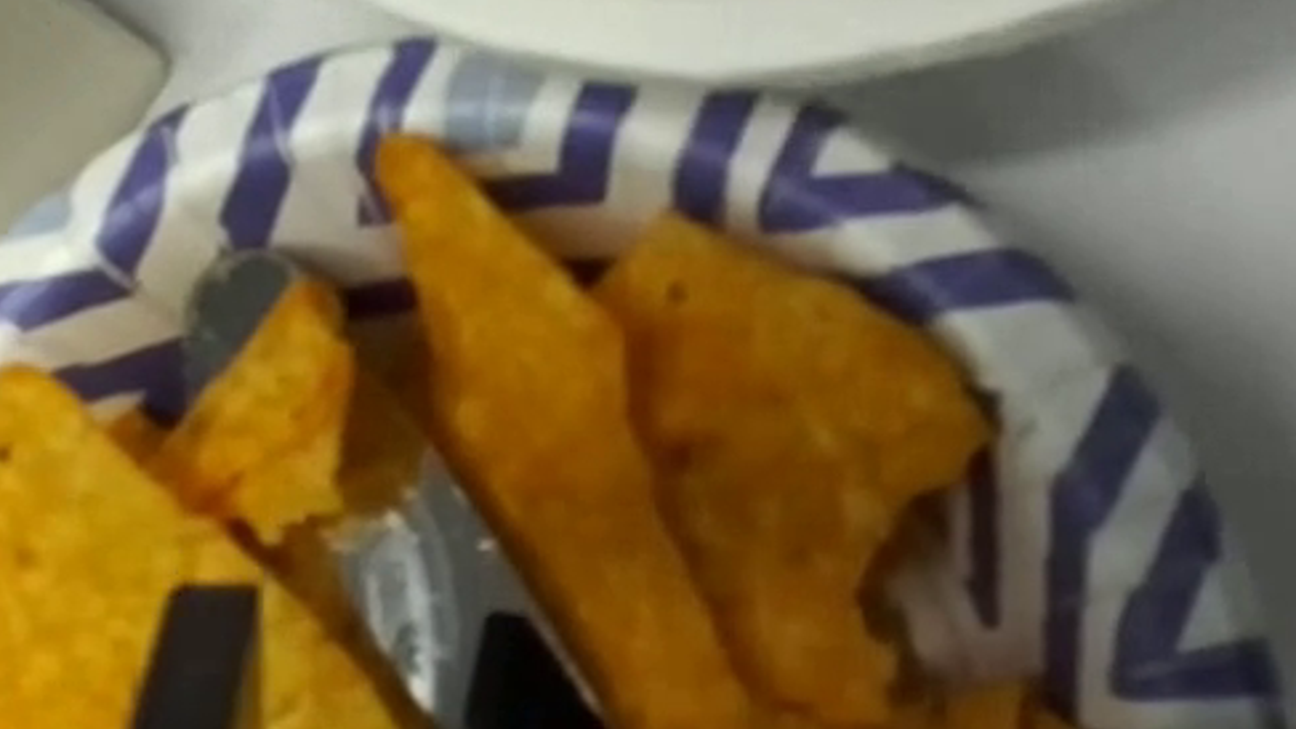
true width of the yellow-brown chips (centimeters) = 3
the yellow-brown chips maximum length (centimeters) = 4
